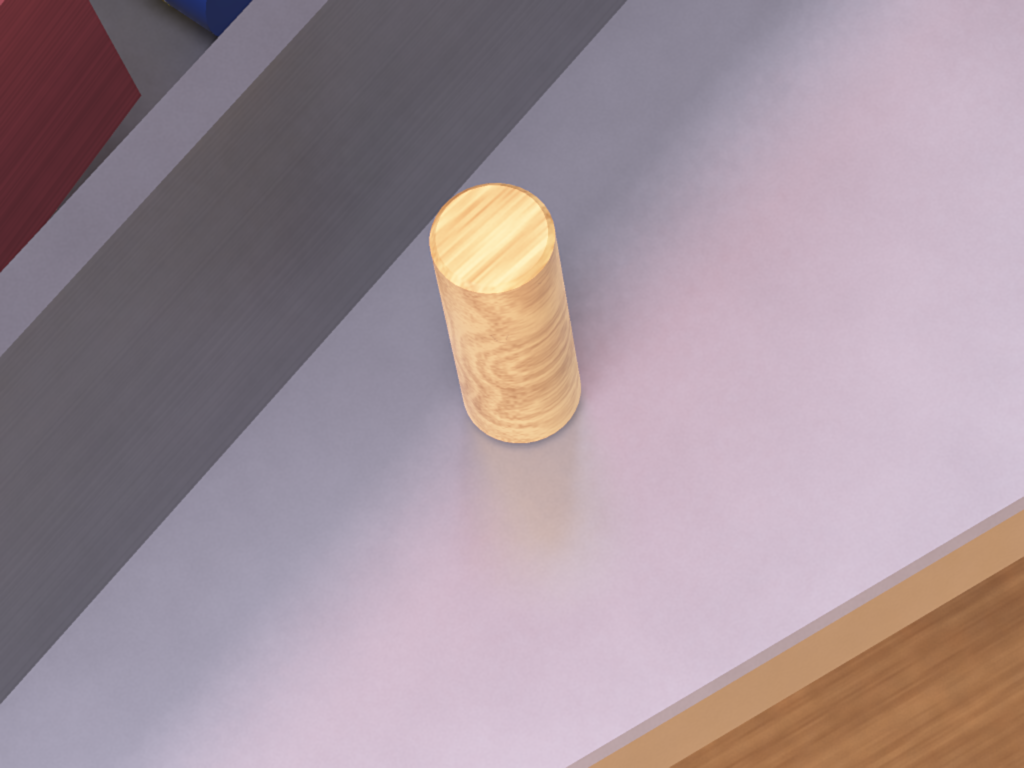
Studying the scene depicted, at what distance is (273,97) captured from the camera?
99.6 centimetres

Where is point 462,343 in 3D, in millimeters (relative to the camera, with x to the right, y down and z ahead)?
(-11, -9, 1035)

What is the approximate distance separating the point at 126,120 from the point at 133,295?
13.5 centimetres

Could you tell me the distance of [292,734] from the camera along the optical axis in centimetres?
104.4

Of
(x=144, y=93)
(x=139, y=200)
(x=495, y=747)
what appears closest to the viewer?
(x=139, y=200)

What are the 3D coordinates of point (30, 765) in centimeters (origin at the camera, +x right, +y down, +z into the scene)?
(-11.0, 8.7, 104.6)

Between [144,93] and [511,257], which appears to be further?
[144,93]

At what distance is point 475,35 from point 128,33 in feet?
0.36

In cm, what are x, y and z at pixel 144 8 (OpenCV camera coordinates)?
(-9.1, -9.3, 113.4)

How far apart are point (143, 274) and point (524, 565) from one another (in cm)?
12.5

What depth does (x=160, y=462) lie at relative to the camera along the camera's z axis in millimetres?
1052

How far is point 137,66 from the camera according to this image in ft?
3.69

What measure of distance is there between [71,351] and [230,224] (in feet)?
0.17

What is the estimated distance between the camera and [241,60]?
0.99m

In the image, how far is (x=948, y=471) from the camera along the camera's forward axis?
1.06m

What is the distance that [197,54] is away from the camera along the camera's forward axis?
1.13m

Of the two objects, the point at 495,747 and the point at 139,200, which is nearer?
the point at 139,200

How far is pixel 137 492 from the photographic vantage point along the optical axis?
3.448ft

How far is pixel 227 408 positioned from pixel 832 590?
147mm

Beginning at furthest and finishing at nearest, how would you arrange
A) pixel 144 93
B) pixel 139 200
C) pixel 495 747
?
1. pixel 144 93
2. pixel 495 747
3. pixel 139 200

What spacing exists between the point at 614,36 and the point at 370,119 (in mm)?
101

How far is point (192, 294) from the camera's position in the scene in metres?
1.02
